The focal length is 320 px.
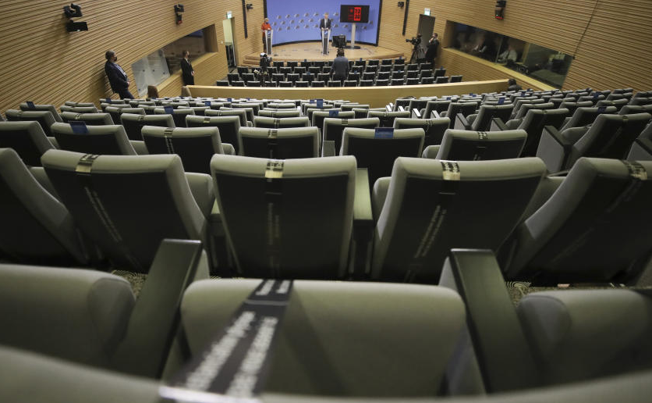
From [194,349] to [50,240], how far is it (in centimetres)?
135

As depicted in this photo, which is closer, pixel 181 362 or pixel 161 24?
pixel 181 362

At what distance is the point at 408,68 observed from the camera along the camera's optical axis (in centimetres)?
1236

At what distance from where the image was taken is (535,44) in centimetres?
1023

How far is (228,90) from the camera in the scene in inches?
330

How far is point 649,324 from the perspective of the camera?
2.04 feet

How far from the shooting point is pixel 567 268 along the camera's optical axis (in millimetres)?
1487

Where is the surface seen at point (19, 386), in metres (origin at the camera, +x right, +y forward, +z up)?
(-0.33, 0.35, -0.20)

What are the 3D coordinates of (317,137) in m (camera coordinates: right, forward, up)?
(-0.06, 2.24, 0.45)

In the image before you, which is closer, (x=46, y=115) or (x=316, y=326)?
(x=316, y=326)

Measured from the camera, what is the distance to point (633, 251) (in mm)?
1409

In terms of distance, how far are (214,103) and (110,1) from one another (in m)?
4.24

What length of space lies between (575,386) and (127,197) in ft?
4.54

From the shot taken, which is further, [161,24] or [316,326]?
[161,24]

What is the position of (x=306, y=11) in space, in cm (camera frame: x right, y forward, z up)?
(-106, 1719, 1022)

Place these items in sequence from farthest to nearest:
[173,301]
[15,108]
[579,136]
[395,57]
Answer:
[395,57] > [15,108] > [579,136] > [173,301]

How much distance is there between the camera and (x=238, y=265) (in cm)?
154

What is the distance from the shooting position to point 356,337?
23.9 inches

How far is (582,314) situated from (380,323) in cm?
39

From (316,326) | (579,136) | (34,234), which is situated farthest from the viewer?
(579,136)

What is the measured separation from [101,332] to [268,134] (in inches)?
66.3

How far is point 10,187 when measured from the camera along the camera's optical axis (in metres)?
1.28

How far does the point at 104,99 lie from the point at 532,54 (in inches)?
487
